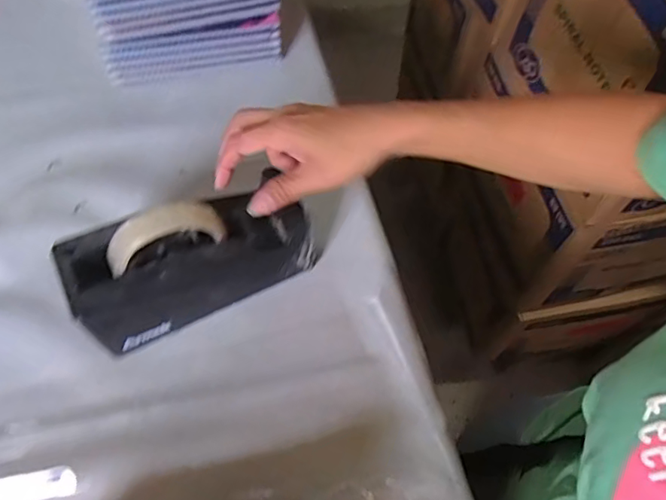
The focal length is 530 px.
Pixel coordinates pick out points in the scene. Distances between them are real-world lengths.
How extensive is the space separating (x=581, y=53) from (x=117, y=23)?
0.545 metres

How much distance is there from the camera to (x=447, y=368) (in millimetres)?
1366

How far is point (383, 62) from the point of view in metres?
1.718

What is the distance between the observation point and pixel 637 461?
0.238 meters

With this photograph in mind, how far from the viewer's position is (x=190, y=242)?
1.406 ft

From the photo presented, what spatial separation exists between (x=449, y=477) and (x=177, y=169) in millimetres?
396

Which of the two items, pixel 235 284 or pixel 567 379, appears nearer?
pixel 235 284

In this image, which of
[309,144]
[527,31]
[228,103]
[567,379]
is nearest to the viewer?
[309,144]

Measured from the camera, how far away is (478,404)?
4.135ft

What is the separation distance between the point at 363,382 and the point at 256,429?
98 millimetres

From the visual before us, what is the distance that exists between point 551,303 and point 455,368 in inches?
18.89

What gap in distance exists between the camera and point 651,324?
1.135 m

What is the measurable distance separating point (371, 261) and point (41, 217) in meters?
0.330

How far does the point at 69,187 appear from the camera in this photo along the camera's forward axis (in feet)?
1.812

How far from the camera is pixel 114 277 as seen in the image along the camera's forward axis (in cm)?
41.2

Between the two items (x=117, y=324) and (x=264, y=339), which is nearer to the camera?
(x=117, y=324)

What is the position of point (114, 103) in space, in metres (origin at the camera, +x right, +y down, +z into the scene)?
(-0.248, -0.166, 0.608)

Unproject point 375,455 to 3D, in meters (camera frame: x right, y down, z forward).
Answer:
(0.035, 0.169, 0.440)

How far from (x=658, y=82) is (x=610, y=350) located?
0.809 metres

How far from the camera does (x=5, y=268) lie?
19.63 inches

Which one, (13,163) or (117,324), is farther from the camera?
(13,163)

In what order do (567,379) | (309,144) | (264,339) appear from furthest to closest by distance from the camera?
(567,379)
(264,339)
(309,144)

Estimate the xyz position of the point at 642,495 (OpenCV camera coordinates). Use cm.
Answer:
(13.5, 10.7, 23.4)
